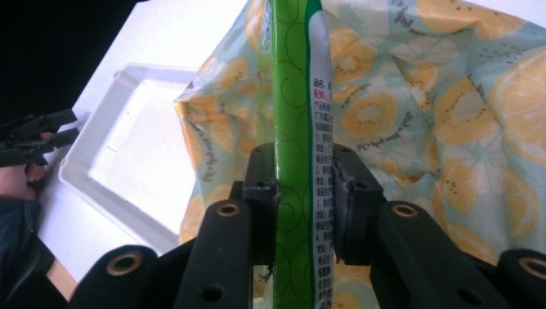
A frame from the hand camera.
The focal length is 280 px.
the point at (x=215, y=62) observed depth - 185 millimetres
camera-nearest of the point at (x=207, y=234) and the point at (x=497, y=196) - the point at (x=207, y=234)
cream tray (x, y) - (x=83, y=160)
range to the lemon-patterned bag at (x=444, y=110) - 169 millimetres
